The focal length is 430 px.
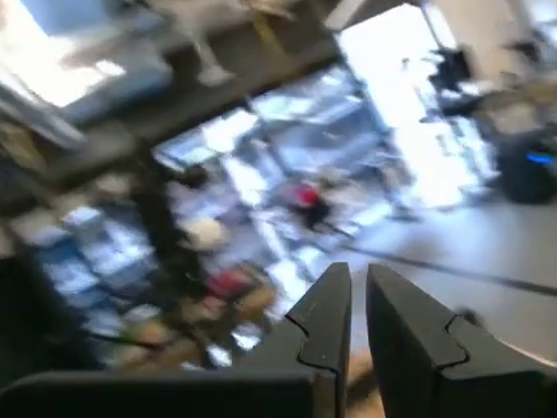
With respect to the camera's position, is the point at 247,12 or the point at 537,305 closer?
the point at 537,305

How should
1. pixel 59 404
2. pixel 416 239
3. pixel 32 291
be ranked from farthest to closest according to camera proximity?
pixel 416 239 → pixel 32 291 → pixel 59 404

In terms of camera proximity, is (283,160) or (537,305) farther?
(283,160)

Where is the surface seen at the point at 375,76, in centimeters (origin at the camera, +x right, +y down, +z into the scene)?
(108.4, -146.9, 466.5)

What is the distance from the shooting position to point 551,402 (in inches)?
1.38

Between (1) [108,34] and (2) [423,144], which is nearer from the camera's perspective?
(1) [108,34]

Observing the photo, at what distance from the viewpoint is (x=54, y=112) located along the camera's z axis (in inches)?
157.58

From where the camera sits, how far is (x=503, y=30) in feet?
13.17

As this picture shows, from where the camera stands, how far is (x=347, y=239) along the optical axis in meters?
4.83

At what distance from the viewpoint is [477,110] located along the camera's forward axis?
388.8 cm

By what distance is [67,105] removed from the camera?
4.19m

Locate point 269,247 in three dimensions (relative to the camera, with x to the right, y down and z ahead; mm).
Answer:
(-84, 413, 4680)

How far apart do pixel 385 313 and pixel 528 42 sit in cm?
454.7

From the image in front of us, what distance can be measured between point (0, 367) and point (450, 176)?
4.43 meters

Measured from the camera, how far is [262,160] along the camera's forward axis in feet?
15.30

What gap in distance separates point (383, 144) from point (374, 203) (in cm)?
68.0

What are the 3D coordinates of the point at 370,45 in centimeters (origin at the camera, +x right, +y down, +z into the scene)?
(101.7, -180.1, 462.7)

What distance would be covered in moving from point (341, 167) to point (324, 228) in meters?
0.72

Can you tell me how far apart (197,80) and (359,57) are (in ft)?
5.76

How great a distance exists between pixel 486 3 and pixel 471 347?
16.150ft

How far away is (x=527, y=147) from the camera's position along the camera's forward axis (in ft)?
11.72

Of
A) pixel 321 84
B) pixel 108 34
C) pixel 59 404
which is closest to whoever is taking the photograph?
pixel 59 404

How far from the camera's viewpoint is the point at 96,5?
376.2cm
